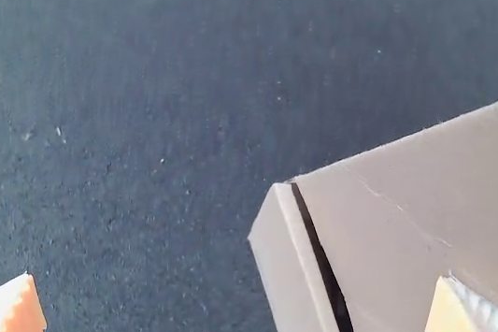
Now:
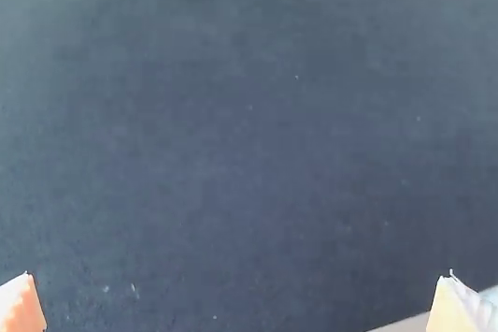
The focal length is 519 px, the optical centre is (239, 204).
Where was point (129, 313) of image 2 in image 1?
[55, 166]
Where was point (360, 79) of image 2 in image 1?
out of view
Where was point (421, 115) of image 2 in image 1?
out of view
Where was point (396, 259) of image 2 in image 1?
[393, 93]
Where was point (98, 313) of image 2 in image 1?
[18, 171]
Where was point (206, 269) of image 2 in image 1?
[152, 103]
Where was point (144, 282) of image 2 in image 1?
[73, 125]
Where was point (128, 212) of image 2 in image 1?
[57, 44]
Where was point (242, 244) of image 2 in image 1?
[197, 71]
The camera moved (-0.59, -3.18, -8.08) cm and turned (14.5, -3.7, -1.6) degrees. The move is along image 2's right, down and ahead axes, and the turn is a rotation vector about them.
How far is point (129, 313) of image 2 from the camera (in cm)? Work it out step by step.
In image 1: (55, 166)
Lens distortion: too large to triangulate
Depth by eye ~ 34.9 cm
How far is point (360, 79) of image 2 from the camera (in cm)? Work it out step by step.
In image 1: out of view, so can't triangulate
Depth by eye ~ 47.7 cm
